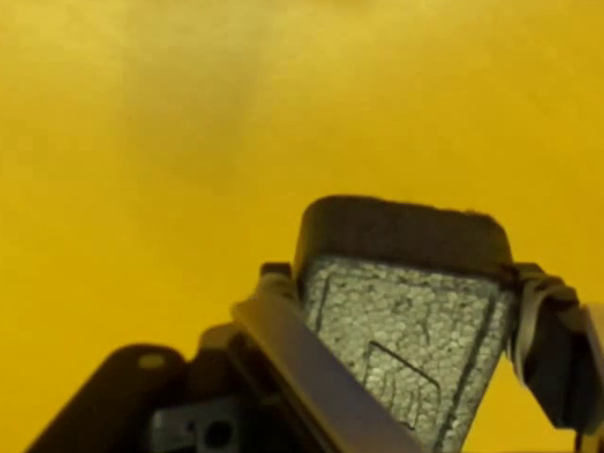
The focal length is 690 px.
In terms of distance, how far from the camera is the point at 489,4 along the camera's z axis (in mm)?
311

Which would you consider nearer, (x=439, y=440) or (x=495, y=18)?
(x=439, y=440)

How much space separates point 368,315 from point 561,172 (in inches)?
10.40

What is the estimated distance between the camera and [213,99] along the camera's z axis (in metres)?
0.359

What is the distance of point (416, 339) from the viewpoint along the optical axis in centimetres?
16.0

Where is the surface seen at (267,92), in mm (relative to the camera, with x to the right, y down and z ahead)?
(-18, -70, 353)

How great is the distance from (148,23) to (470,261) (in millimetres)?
231

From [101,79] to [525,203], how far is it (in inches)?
9.70

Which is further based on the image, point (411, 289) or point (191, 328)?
point (191, 328)

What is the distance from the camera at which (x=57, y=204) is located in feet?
1.400

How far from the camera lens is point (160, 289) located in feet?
1.585

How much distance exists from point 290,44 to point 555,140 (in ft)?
0.490

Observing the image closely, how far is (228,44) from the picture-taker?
0.334 meters

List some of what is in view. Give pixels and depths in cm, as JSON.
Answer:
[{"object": "block", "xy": [405, 316], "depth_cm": 15.7}]

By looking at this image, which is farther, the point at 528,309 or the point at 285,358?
the point at 528,309

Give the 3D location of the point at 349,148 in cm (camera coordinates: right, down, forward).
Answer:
(2.6, -4.3, 37.8)

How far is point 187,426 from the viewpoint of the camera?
0.371 feet

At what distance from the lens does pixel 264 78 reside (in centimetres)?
34.7
